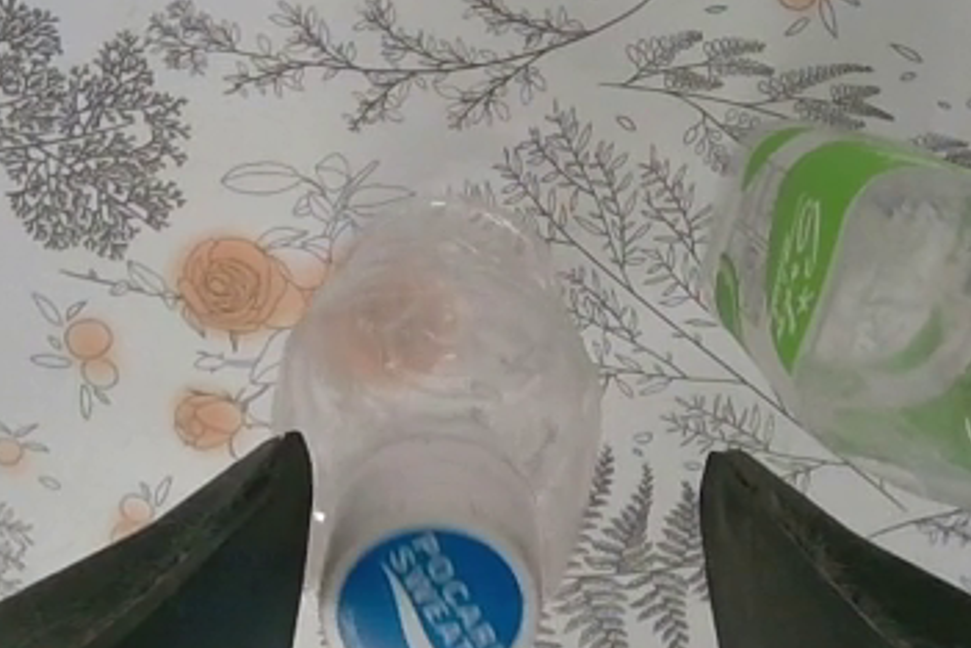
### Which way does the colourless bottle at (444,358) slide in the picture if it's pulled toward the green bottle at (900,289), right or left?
right

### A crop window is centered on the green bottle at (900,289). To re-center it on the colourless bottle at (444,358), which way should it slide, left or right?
left

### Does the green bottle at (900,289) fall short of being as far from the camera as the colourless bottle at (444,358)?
yes

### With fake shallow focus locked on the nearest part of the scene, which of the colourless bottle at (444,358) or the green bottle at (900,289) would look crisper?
the green bottle

